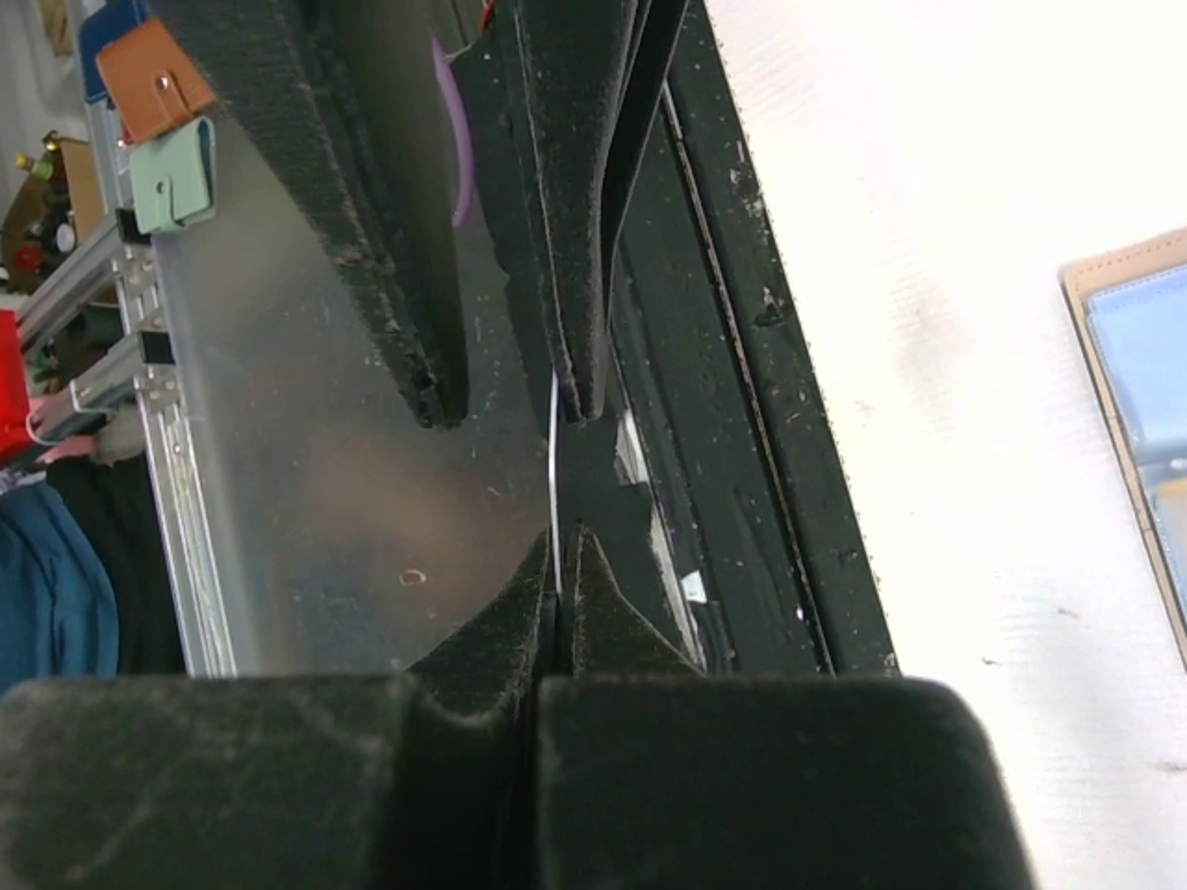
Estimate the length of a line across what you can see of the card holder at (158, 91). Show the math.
Actual size ~ 8.7 cm
Opposite edges: (122, 38), (178, 125)
Size in the image = sqrt((178 - 122)**2 + (125 - 38)**2) = 103 px
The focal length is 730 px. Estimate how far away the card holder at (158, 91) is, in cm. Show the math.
Depth = focal length * actual size / size in the image = 730 * 8.7 / 103 = 61.7 cm
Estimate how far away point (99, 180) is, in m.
0.695
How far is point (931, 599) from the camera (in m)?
0.307
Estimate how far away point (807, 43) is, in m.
0.324
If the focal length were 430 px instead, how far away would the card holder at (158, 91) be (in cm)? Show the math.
Depth = focal length * actual size / size in the image = 430 * 8.7 / 103 = 36.3 cm
